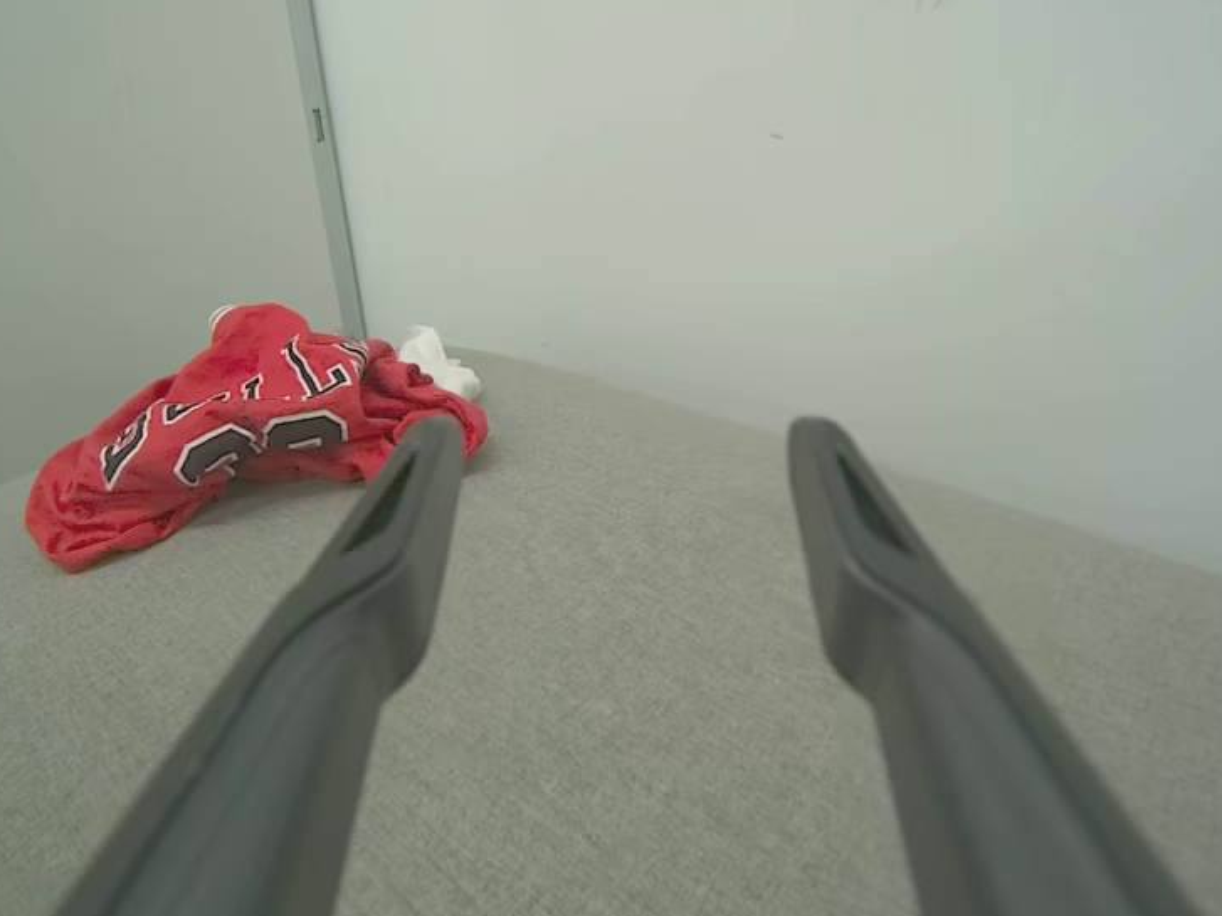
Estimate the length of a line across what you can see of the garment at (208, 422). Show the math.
Physical span: about 24.3 cm
Opposite edges: (40, 473), (444, 352)
Span in the image = sqrt((444 - 40)^2 + (473 - 352)^2) = 422 px
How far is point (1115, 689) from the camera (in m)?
0.297
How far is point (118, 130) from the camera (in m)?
0.805
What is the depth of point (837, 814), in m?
0.250
